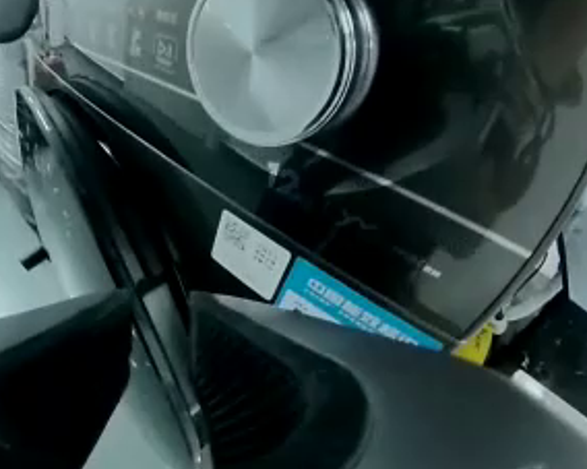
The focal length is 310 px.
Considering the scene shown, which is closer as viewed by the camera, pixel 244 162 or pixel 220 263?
pixel 244 162

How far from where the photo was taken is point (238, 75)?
9.8 centimetres

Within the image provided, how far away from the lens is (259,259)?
0.154 m

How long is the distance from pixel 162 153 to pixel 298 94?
0.338ft

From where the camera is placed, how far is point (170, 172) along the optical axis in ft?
0.537

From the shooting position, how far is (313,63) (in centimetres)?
8.5

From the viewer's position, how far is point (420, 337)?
5.08 inches

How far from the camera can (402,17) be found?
0.263ft

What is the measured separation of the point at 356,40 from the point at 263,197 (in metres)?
0.075

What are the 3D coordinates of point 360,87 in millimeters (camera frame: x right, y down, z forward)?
(22, -41, 89)

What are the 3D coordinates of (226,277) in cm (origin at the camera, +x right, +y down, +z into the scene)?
(-3.5, 2.4, 17.4)

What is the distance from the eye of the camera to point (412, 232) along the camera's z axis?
112 mm

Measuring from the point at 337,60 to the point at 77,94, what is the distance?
0.755 ft

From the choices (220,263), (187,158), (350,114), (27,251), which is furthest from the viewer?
(27,251)

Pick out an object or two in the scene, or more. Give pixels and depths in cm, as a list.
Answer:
- dial (277, 48): 8.7 cm
- door (110, 228): 17.5 cm

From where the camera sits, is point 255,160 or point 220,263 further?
point 220,263

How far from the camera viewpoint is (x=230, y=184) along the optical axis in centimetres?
14.3
